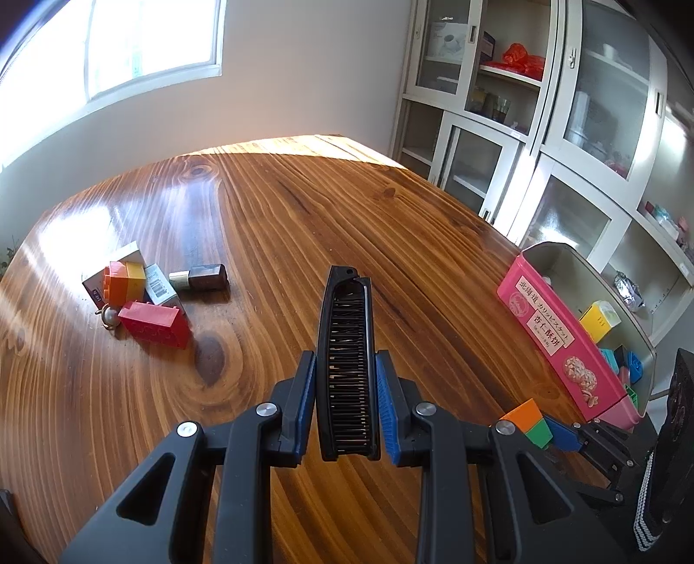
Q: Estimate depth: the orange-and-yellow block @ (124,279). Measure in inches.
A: 7.2 inches
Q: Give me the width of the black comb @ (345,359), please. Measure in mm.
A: 26 millimeters
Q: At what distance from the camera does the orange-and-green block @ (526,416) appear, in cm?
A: 14.3 centimeters
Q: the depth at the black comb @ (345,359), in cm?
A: 11.8 centimeters
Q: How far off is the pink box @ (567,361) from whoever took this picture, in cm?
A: 19.3 centimeters
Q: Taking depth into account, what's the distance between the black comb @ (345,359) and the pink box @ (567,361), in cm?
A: 24.3 centimeters
